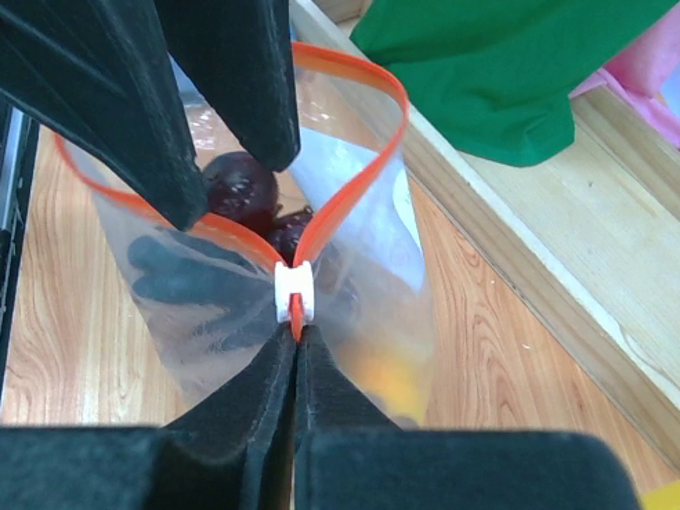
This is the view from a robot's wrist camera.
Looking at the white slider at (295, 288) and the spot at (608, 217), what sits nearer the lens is the white slider at (295, 288).
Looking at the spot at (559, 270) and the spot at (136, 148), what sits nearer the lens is the spot at (136, 148).
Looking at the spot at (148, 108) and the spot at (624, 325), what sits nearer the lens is the spot at (148, 108).
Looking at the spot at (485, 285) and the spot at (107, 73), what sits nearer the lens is the spot at (107, 73).
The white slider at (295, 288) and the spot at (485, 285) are 14.8 inches apart.
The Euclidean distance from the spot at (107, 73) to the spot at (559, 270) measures 16.0 inches.
